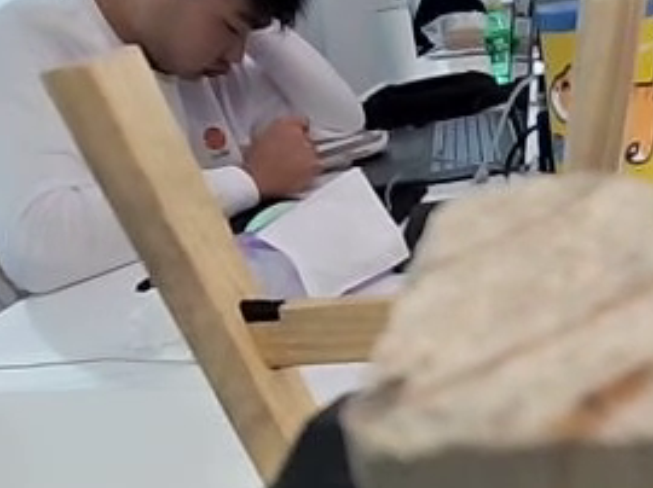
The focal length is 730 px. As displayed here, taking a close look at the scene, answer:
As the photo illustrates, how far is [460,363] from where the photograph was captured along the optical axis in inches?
2.39

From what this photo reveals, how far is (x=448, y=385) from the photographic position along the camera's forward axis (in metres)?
0.06

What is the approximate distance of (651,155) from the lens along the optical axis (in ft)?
1.68

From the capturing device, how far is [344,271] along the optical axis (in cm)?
66.0

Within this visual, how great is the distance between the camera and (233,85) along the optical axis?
50.68 inches

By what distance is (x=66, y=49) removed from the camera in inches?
40.51

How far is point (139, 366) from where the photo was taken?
63.3cm

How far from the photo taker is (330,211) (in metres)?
0.68

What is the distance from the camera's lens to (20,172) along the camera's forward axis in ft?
2.93
